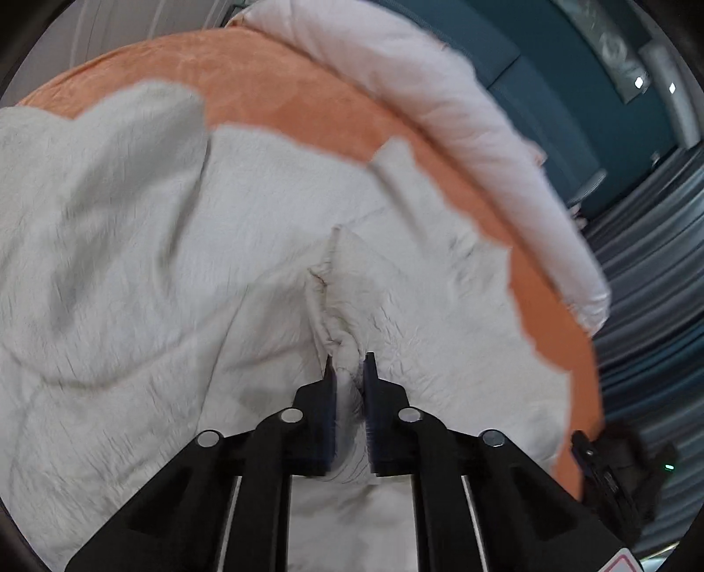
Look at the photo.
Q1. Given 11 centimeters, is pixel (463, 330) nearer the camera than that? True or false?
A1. False

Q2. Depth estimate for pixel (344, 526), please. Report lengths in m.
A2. About 0.114 meters

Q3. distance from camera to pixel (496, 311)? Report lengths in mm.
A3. About 278 millimeters

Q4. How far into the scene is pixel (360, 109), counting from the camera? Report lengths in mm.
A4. About 427 millimeters

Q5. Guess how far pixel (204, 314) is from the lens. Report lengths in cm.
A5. About 12.6 centimeters

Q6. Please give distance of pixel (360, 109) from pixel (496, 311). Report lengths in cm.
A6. About 42.4 centimeters

